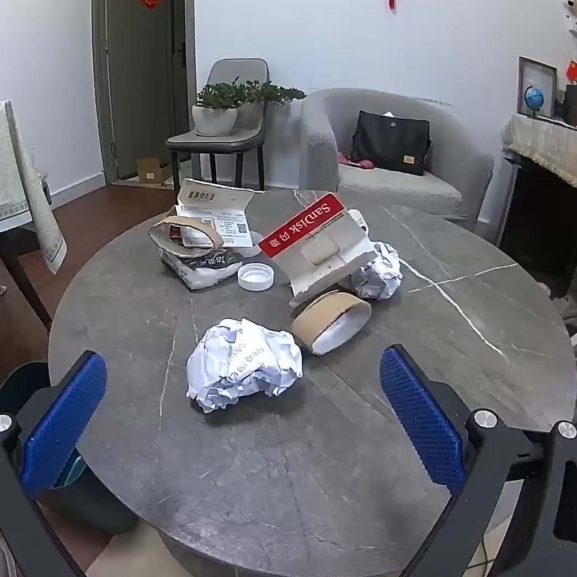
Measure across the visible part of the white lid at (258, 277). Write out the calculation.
Physical span ≈ 3.1 cm
Edge pixels: (238, 277), (274, 277)
Span in pixels = 274 − 238 = 36 px
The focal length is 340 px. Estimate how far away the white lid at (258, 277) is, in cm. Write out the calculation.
Depth = focal length × physical span / span in pixels = 340 × 3.1 / 36 = 29.3 cm
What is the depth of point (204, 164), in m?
2.04
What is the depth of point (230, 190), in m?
0.32
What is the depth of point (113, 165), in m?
2.45
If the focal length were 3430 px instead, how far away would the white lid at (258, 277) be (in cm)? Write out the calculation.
Depth = focal length × physical span / span in pixels = 3430 × 3.1 / 36 = 295.4 cm
